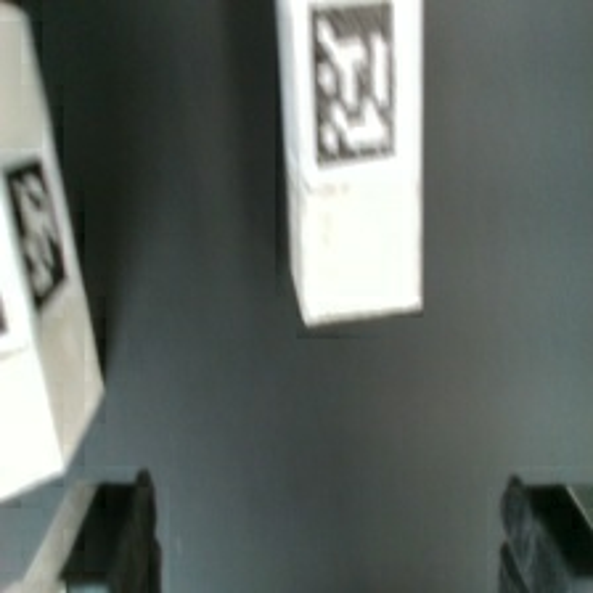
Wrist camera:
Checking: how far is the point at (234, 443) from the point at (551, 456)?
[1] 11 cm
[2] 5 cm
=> [1] 11 cm
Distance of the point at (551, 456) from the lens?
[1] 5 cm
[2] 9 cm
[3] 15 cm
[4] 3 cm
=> [3] 15 cm
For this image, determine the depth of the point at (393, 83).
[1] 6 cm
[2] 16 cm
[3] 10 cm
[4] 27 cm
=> [3] 10 cm
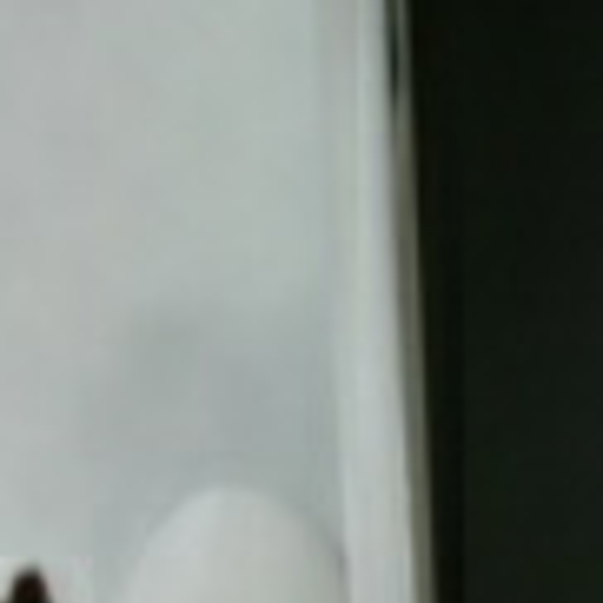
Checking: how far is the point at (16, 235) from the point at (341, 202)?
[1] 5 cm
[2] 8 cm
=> [1] 5 cm
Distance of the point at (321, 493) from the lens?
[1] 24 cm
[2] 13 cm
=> [2] 13 cm
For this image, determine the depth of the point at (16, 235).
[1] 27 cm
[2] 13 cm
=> [2] 13 cm
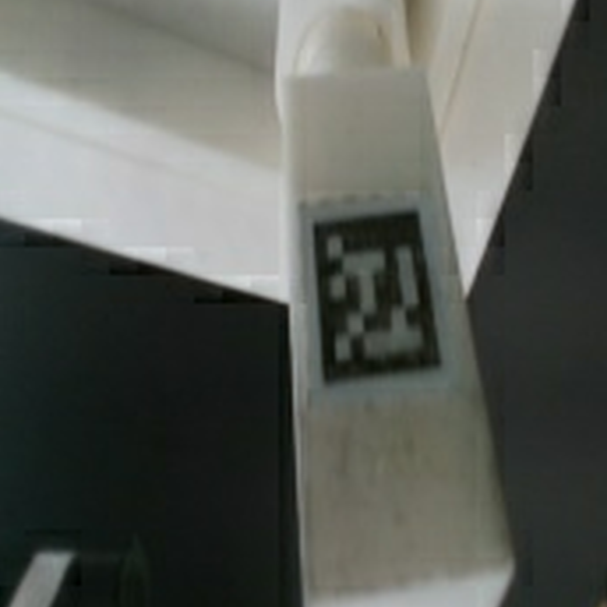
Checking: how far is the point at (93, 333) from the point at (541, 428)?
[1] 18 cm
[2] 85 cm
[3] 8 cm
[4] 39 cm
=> [1] 18 cm
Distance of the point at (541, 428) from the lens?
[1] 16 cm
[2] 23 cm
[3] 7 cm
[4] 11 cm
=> [2] 23 cm
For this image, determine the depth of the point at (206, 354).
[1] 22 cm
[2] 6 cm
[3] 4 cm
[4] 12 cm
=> [1] 22 cm
